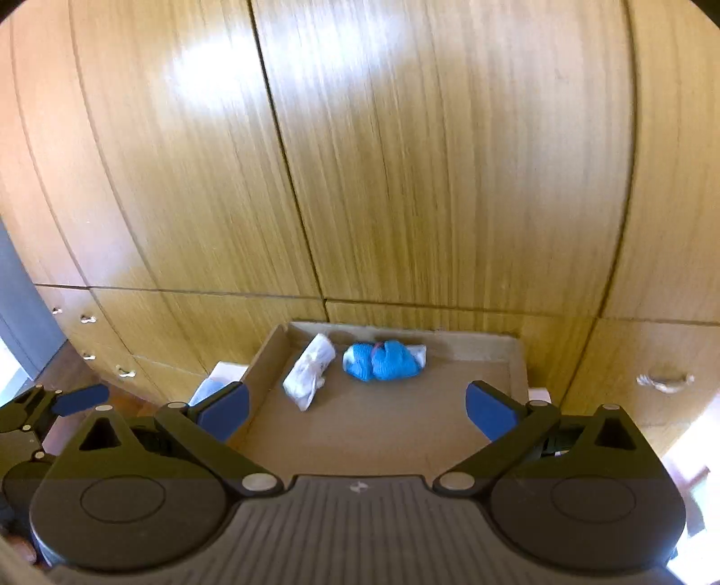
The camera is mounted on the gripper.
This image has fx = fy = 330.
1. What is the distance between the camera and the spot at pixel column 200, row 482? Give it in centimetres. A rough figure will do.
About 5 centimetres.
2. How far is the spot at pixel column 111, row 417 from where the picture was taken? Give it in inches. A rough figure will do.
About 3 inches.
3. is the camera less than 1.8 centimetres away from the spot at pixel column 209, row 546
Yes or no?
No.
